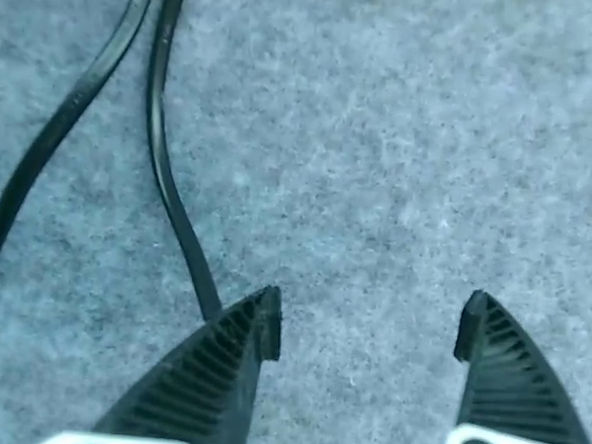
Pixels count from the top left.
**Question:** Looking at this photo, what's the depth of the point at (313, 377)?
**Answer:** 13.8 cm.

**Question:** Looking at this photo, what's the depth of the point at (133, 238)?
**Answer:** 13.9 cm.

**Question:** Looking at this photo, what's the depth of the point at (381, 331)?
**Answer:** 13.9 cm.

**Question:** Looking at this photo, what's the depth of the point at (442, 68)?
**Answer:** 14.4 cm.

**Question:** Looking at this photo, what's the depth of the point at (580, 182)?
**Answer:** 14.4 cm.

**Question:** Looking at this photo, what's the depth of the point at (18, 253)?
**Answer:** 13.8 cm.

